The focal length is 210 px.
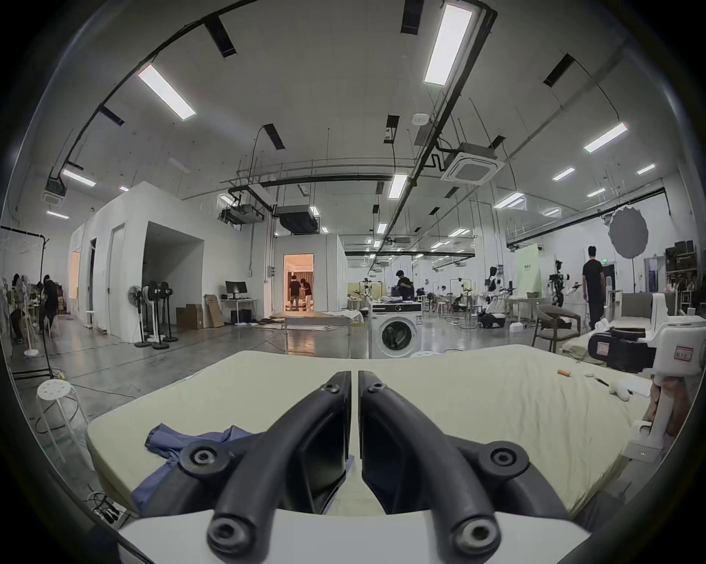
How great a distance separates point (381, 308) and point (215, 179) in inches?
319.54

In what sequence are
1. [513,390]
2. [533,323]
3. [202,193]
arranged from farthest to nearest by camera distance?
1. [202,193]
2. [533,323]
3. [513,390]

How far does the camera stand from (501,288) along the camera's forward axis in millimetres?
4512

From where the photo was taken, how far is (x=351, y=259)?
8940 millimetres

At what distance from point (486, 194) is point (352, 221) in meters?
6.043

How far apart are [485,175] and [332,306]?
238.26 inches

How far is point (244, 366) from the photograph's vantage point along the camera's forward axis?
973 millimetres

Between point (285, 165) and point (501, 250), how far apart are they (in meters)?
8.358

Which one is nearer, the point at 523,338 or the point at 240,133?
the point at 523,338

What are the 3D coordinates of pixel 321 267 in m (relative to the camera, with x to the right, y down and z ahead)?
(-1.140, -0.531, 7.416)

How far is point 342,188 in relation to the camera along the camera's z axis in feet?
26.823

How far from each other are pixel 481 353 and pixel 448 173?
3.752m

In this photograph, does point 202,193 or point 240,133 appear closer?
point 240,133

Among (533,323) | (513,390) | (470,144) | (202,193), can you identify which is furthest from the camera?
(202,193)

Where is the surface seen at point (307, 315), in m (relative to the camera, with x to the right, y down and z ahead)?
(-0.521, 0.381, 2.321)

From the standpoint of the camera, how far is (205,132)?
3861 mm

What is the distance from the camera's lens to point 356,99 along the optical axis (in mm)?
3635

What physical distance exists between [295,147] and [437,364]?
6699mm

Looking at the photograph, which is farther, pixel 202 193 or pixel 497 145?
pixel 202 193

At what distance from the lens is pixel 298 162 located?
6.128 m

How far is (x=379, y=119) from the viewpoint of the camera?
433.9 centimetres

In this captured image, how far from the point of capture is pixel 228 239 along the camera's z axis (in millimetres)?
5675

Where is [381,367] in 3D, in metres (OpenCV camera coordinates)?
(0.153, 0.467, 1.068)
